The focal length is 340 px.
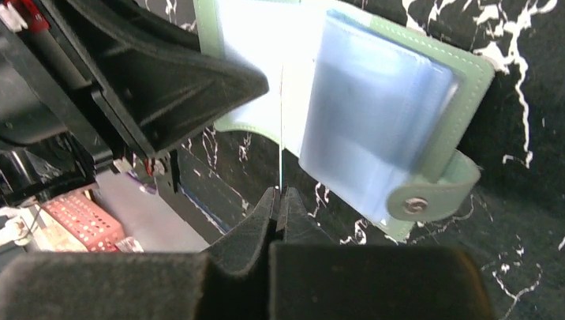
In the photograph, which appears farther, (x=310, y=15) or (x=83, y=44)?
(x=310, y=15)

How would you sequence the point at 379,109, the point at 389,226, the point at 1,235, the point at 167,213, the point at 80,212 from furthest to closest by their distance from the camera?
1. the point at 1,235
2. the point at 80,212
3. the point at 167,213
4. the point at 389,226
5. the point at 379,109

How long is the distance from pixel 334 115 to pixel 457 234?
8.8 centimetres

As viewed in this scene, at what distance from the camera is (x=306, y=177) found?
0.787 ft

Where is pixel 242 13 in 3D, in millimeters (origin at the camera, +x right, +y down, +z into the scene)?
(-22, -83, 192)

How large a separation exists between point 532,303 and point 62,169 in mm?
407

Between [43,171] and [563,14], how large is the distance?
16.52 inches

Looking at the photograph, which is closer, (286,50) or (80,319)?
(80,319)

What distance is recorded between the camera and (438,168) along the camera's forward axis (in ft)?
0.49

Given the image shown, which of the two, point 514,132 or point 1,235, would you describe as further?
point 1,235

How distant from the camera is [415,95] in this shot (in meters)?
0.14

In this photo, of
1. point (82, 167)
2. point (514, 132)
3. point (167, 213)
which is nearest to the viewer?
point (514, 132)

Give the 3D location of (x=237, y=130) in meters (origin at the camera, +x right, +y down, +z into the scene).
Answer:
(-0.036, -0.024, 0.278)

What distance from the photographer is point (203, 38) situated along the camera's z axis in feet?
0.67

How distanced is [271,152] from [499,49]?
16.4 centimetres

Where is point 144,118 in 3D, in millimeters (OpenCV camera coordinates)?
(-74, -22, 185)

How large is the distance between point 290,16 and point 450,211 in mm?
127

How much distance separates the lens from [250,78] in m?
0.20

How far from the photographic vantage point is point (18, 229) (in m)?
1.22

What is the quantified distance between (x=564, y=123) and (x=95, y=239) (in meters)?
0.77

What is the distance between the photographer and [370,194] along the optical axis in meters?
0.18

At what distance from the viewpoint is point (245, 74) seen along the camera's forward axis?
19.9 centimetres

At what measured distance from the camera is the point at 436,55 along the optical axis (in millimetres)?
136
